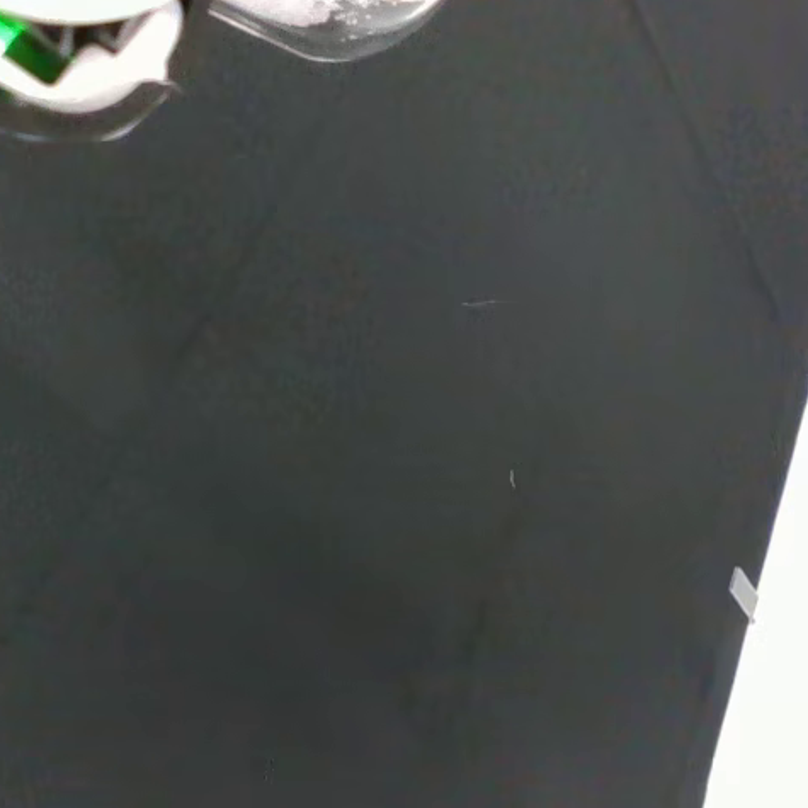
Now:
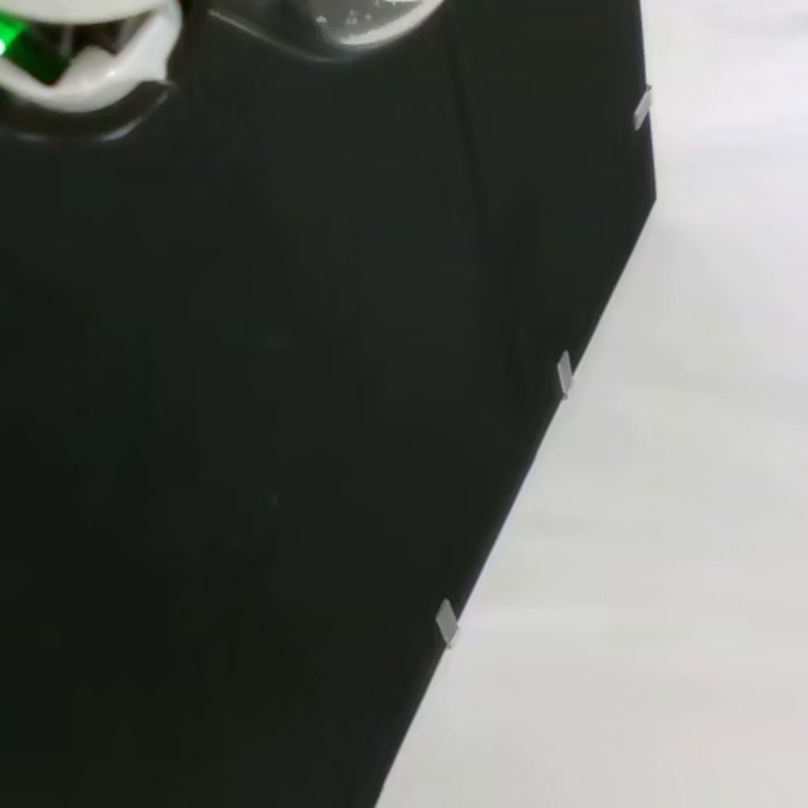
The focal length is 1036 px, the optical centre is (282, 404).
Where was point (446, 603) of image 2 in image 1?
[739, 572]
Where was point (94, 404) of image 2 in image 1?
[291, 408]
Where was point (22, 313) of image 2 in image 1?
[197, 326]
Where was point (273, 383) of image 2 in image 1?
[482, 357]
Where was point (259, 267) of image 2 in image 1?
[440, 235]
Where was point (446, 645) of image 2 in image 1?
[749, 620]
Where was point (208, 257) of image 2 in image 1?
[382, 234]
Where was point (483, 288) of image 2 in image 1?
[705, 213]
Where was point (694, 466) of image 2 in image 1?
out of view
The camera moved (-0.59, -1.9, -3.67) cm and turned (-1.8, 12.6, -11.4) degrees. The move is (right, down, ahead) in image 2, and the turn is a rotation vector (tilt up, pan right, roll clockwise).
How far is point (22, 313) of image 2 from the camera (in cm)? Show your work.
Match in image 1: (197, 326)
Lens distortion: small
Without the rotation = (197, 326) rotated by (1.8, -12.6, 11.4) degrees = (-18, 250)
Disparity in y = 250 − 313 = -63 px
Pixels from centre = 250 − 404 = -154 px
Depth = (focal length × move down − pixels from centre × move ahead) / disparity = (1036 × (-1.9) − (-154) × (-3.67)) / (-63) = (-1968.4 − 565.18) / (-63) = -2533.58 / (-63) = 40.2 cm
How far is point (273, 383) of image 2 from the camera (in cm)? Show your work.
Match in image 1: (482, 357)
Lens distortion: small
Without the rotation = (482, 357) rotated by (1.8, -12.6, 11.4) degrees = (262, 343)
Disparity in y = 343 − 383 = -40 px
Pixels from centre = 343 − 404 = -61 px
Depth = (focal length × move down − pixels from centre × move ahead) / disparity = (1036 × (-1.9) − (-61) × (-3.67)) / (-40) = (-1968.4 − 223.87) / (-40) = -2192.27 / (-40) = 54.8 cm
